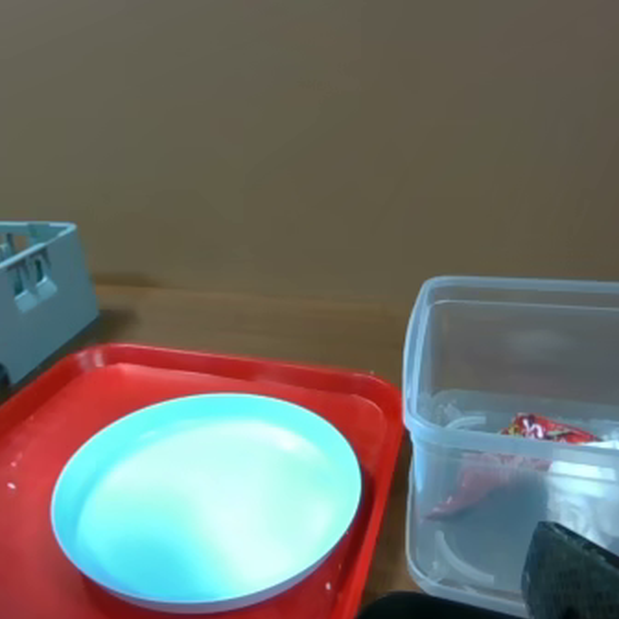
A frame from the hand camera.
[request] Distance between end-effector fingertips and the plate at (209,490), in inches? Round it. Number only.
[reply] 11
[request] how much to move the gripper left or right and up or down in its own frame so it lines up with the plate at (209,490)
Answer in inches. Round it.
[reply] left: 1 and down: 7
